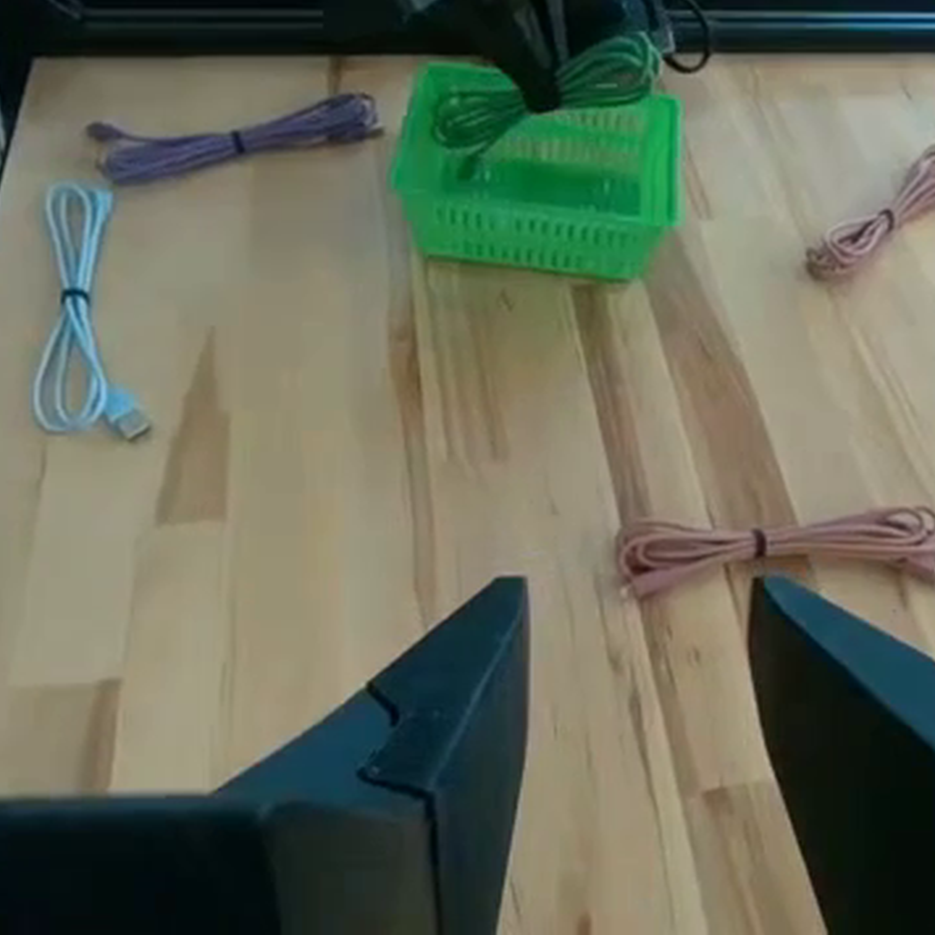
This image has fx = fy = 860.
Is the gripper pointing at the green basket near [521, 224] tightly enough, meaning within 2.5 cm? no
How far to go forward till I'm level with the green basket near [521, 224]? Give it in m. 0.375 m ahead.
